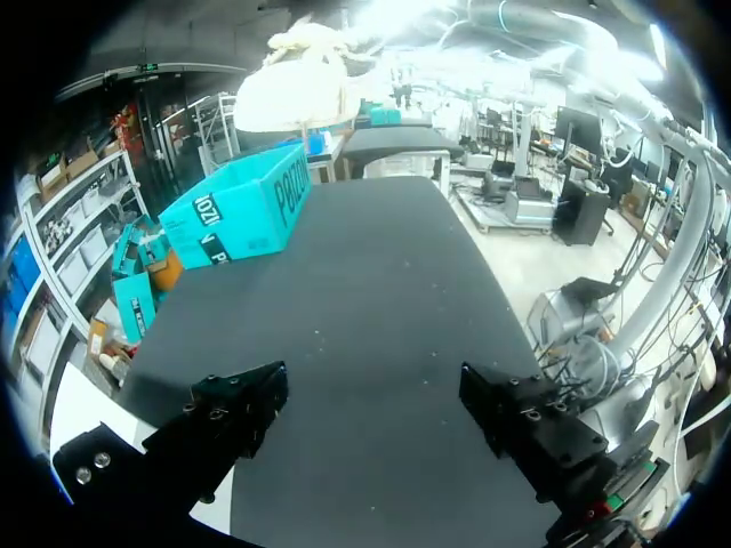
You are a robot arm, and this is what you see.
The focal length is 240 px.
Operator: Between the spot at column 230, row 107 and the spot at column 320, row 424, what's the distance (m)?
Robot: 4.385m
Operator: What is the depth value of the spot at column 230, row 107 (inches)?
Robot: 102.3in
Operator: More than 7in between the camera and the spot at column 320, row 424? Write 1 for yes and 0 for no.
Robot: 1
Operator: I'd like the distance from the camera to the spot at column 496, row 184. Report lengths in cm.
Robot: 194.4cm
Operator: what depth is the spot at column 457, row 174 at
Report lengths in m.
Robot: 2.801m
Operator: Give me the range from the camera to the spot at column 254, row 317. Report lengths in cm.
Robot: 34.2cm
